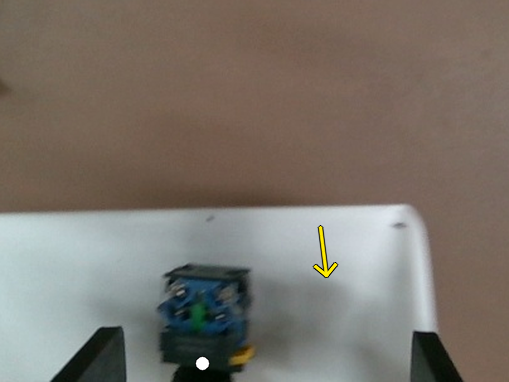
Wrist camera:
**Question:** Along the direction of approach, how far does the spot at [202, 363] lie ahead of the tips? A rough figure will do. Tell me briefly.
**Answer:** Still 0.05 m.

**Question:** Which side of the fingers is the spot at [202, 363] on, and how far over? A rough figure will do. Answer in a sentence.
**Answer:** I'd say 0.04 m to the left.

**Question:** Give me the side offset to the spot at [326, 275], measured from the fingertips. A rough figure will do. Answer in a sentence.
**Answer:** It comes to 0.02 m to the right.

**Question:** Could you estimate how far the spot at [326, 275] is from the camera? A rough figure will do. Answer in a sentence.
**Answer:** It's about 0.24 m away.

